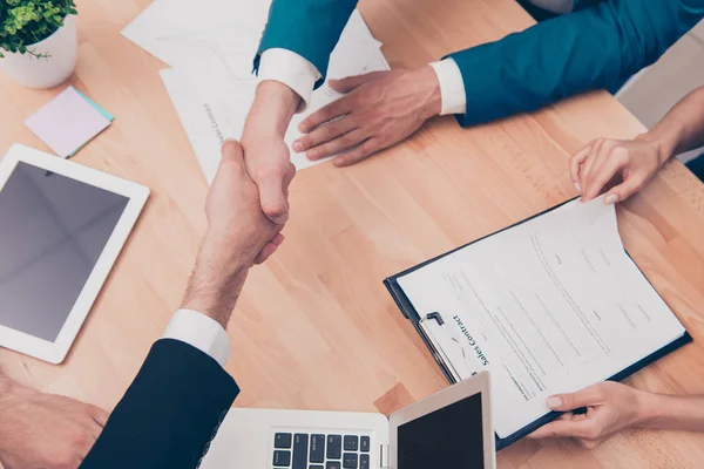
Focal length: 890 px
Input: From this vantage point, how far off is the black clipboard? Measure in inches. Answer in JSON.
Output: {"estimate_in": 40.5}
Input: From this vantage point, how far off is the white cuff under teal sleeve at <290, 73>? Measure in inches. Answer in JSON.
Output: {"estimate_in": 43.2}
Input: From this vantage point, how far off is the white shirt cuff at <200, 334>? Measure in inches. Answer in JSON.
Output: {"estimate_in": 37.7}
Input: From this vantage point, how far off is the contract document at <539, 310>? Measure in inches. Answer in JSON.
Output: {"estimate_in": 42.0}
